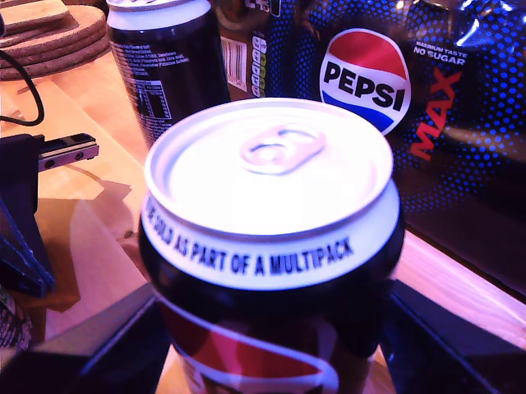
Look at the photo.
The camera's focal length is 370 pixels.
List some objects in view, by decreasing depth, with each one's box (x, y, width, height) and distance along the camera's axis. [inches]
round cork coaster: [3, 6, 103, 52], 19.4 in
round cork coaster: [0, 34, 109, 46], 17.6 in
Pepsi Max multipack: [215, 0, 311, 295], 6.3 in

